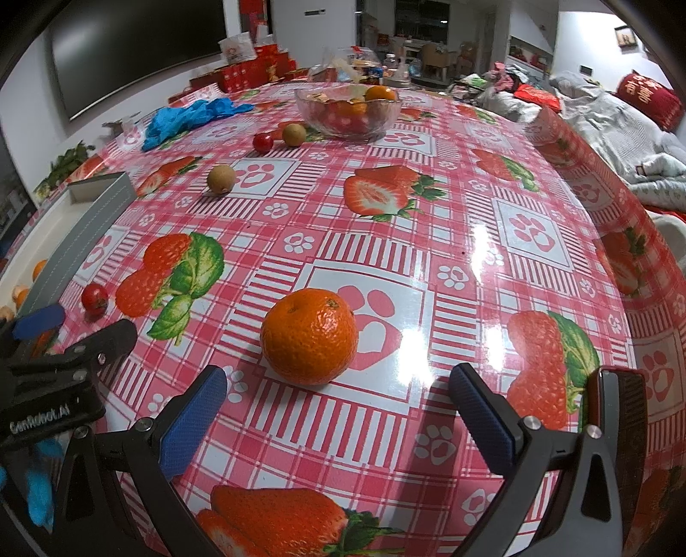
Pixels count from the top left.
In this photo, of pixel <300, 118> and the tangerine at <310, 335>, the more distant one is pixel <300, 118>.
The distance of pixel <355, 251> from the tangerine at <310, 335> is about 8 centimeters.
Pixel <355, 251> is farther from the camera than pixel <435, 387> by 5 centimeters.
